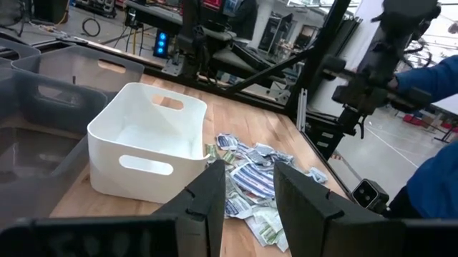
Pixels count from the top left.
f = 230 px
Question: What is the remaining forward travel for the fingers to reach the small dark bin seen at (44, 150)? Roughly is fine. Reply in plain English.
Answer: Depth-wise, along the approach, the small dark bin seen at (44, 150) lies in front of the fingers by 20cm.

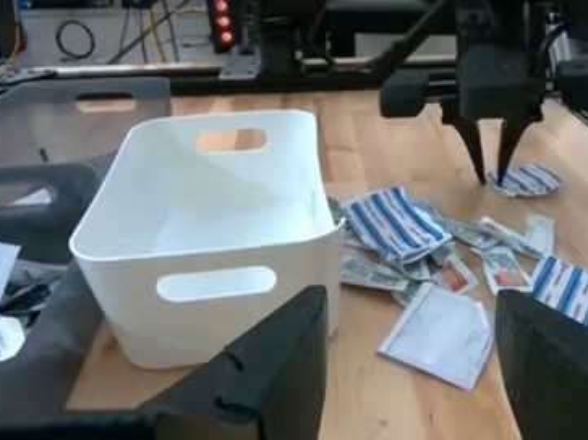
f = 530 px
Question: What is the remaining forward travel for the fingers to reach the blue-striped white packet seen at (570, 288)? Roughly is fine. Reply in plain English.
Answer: Depth-wise, along the approach, the blue-striped white packet seen at (570, 288) lies in front of the fingers by 22cm.

